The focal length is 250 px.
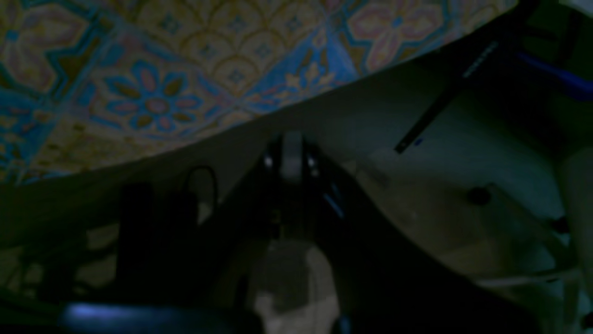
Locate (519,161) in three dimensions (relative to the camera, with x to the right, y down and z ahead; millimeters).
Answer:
(831, -24, 935)

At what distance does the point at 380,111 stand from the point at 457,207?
1.351 feet

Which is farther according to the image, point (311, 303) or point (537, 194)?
point (537, 194)

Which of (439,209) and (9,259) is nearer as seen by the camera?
(9,259)

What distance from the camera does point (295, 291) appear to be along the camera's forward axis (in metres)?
0.65

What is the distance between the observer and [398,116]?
0.93m

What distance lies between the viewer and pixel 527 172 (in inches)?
36.07

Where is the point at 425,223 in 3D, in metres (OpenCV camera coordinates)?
(0.397, 0.169, 0.773)

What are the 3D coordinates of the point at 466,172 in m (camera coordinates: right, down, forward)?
(0.592, 0.017, 0.877)

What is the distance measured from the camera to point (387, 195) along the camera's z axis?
79.3 cm

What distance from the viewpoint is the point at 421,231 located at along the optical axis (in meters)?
0.76

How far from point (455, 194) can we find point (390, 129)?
301 mm

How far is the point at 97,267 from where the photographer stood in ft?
2.00

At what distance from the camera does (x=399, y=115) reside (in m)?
0.94

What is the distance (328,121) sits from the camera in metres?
0.88

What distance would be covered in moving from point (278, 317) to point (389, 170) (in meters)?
0.55

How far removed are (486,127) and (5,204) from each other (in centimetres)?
154.4

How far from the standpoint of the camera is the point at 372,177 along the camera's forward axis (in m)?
0.81

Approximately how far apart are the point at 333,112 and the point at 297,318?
642 millimetres

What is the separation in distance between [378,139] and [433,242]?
364 millimetres
